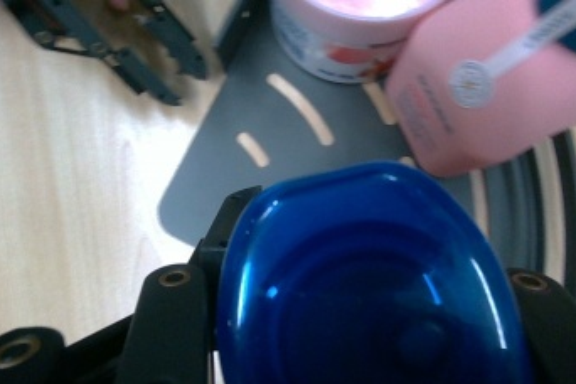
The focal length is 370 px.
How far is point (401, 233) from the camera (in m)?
0.068
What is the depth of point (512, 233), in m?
0.214
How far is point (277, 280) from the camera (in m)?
0.068
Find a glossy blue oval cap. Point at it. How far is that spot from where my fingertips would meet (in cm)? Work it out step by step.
Where the fingertips would meet: pixel (321, 223), depth ≈ 11.2 cm
Glossy blue oval cap: pixel (368, 315), depth ≈ 6.6 cm
Ahead = object depth − fingertip depth = 6.6 − 11.2 = -4.6 cm
Right of the fingertips ≈ 0.5 cm
Down from the fingertips ≈ 1.4 cm
Straight-line distance = √(ahead² + right² + down²) = √((-4.6)² + 0.5² + 1.4²) = 4.8 cm
